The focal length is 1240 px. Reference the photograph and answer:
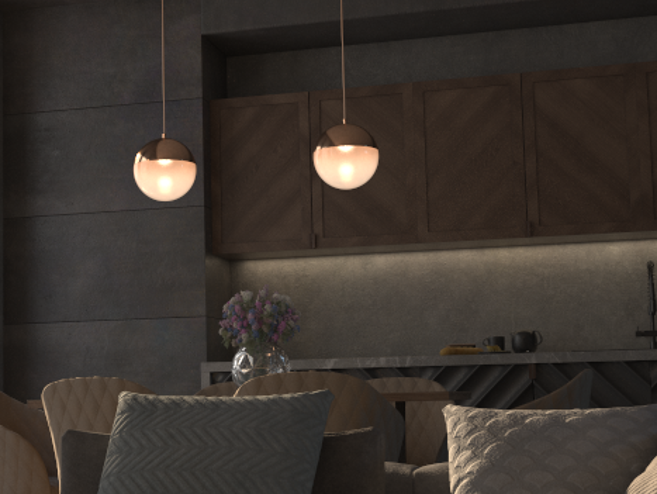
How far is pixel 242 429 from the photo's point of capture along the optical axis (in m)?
2.73

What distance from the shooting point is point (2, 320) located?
22.5ft

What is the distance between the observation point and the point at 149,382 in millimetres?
6657

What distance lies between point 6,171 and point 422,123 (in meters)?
2.36

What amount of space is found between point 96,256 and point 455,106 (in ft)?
6.92

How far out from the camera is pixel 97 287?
22.2 ft

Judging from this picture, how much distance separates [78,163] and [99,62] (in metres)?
0.58

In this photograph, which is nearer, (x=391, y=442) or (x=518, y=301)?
(x=391, y=442)

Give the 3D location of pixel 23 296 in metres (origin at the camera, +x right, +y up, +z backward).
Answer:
(-1.71, -0.28, -6.86)

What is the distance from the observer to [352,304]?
275 inches

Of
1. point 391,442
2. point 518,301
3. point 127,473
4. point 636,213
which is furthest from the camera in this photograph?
point 518,301

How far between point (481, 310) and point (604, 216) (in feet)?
2.82

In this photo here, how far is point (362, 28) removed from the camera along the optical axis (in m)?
6.84

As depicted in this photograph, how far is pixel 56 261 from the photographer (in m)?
6.85

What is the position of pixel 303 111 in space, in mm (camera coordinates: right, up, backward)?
(-141, 735, -6795)

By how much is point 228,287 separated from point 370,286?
0.81 meters

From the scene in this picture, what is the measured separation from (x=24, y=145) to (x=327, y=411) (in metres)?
4.60

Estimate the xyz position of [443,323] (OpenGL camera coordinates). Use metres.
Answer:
(0.63, -0.42, -6.86)

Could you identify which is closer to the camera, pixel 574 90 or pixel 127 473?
pixel 127 473

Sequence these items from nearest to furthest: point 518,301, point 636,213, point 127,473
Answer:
point 127,473 → point 636,213 → point 518,301

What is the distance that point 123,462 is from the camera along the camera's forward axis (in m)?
2.74

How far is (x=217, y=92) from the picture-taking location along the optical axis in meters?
7.07
